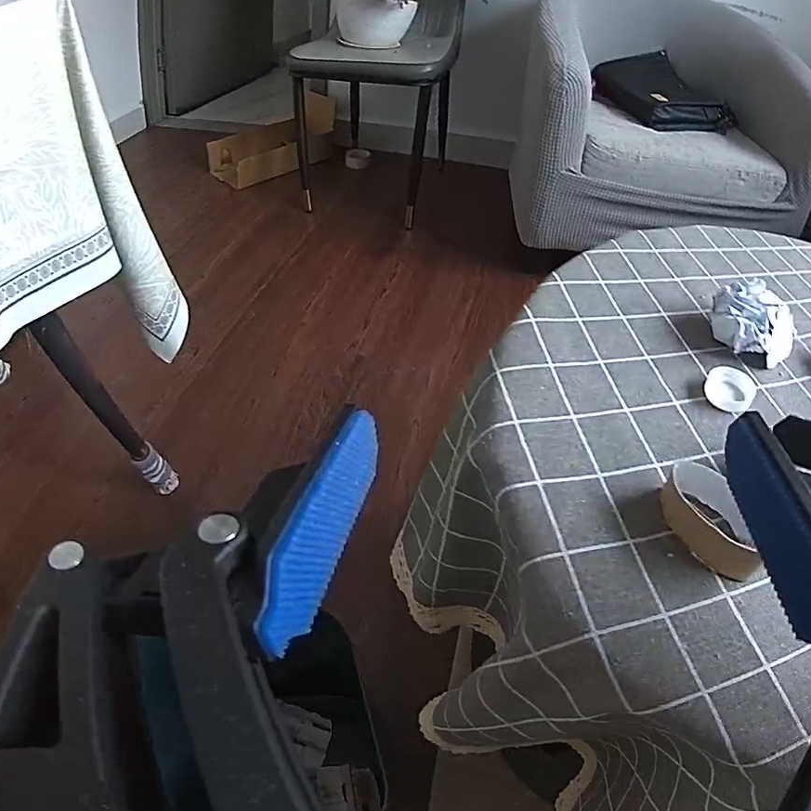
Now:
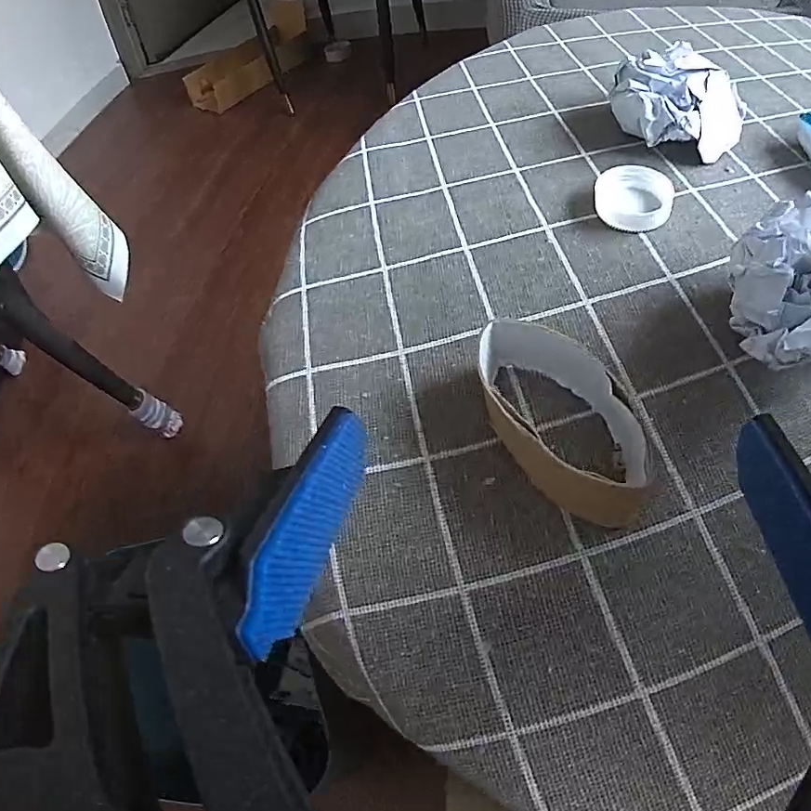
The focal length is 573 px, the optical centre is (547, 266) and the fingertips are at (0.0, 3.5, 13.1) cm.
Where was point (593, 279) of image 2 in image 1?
[709, 440]
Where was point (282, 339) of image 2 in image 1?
[509, 457]
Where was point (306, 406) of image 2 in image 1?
[544, 507]
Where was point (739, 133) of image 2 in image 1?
[789, 349]
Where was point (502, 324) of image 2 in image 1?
[672, 464]
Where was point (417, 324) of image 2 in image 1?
[606, 458]
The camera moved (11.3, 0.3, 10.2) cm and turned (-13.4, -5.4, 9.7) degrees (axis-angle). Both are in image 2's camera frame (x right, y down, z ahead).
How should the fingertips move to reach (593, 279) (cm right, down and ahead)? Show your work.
In image 1: (709, 440)
Lens distortion: too large to triangulate
Estimated depth ≈ 20.3 cm
Right of the camera = (x - centre x) × depth / focal length = (593 - 547) × 20.3 / 573 = 1.6 cm
Down from the camera = (y - centre y) × depth / focal length = (279 - 266) × 20.3 / 573 = 0.5 cm
From the fingertips = (right, down, depth) - fingertips = (1.6, 0.5, 20.3) - (0.0, 3.5, 13.1) = (1.6, -3.0, 7.2) cm
Would the fingertips close on that exact spot? no
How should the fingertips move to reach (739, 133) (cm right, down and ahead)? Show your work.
In image 1: (789, 349)
Lens distortion: too large to triangulate
Estimated depth ≈ 25.0 cm
Right of the camera ≈ 8.9 cm
Down from the camera ≈ -6.2 cm
From the fingertips = (right, down, depth) - fingertips = (8.9, -6.2, 25.0) - (0.0, 3.5, 13.1) = (8.9, -9.7, 11.9) cm
Would the fingertips close on that exact spot? no
